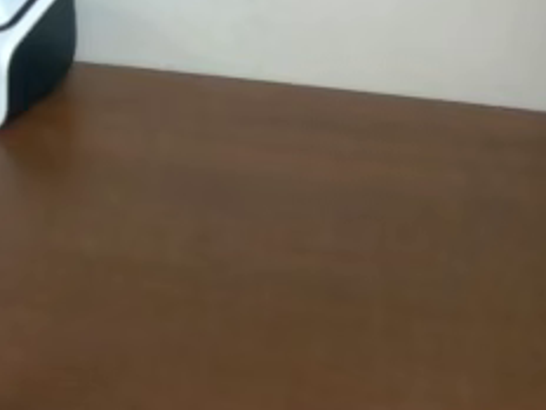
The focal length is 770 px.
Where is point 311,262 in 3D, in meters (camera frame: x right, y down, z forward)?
(0.022, 0.031, 0.419)

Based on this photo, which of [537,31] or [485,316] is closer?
[485,316]

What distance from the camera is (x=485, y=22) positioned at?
57.9 centimetres

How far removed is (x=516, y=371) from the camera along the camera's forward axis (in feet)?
1.167

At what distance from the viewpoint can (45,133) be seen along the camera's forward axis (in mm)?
526

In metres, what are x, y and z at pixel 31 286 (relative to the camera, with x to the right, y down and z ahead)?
(-0.121, 0.040, 0.387)

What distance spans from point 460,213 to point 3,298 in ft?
0.880

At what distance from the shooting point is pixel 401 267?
1.376ft

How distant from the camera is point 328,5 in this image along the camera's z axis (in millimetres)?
588

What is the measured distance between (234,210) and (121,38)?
0.239 m

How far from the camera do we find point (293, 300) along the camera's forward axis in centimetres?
39.0

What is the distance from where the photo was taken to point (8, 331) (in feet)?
1.179

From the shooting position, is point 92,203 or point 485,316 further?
point 92,203

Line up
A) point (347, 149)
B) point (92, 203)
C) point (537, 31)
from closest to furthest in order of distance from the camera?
1. point (92, 203)
2. point (347, 149)
3. point (537, 31)

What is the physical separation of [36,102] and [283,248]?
0.240 meters

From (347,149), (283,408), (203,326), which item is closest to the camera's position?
(283,408)

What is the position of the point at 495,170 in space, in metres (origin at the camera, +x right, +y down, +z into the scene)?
(0.154, -0.024, 0.523)

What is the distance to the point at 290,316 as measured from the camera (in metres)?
0.379

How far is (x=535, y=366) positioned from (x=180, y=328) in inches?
6.64

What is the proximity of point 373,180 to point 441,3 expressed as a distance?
0.169 m

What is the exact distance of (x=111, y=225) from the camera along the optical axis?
439 millimetres

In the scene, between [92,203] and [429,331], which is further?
[92,203]

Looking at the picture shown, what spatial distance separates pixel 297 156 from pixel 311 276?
0.134 meters
